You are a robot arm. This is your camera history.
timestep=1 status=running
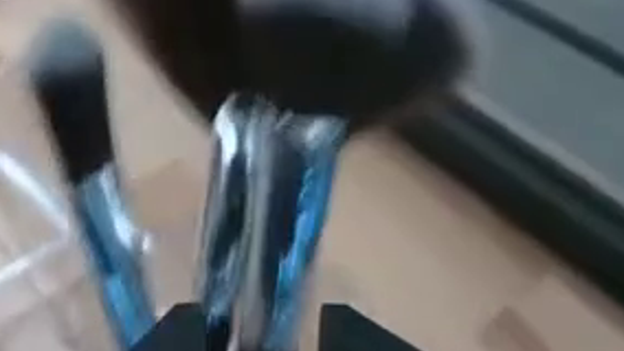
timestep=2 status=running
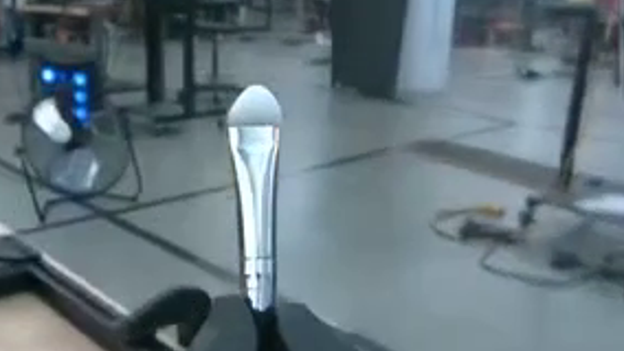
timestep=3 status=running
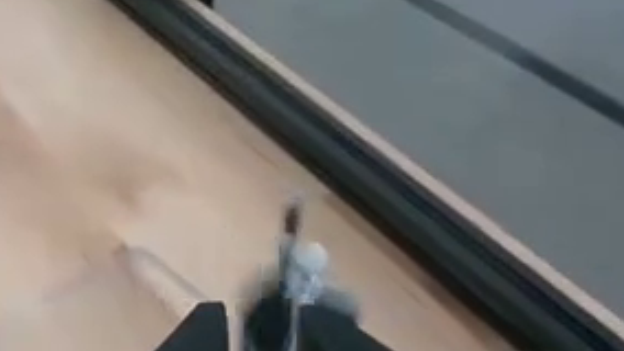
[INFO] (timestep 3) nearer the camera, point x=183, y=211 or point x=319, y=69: point x=183, y=211
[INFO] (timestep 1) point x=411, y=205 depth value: 26.5 cm
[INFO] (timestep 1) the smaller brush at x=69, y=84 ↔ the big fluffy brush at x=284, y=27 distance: 3.5 cm
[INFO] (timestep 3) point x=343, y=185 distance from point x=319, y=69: 154.5 cm
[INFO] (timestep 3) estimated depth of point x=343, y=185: 32.9 cm
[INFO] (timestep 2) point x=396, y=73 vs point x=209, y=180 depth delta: 182.4 cm
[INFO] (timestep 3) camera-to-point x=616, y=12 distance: 217.8 cm
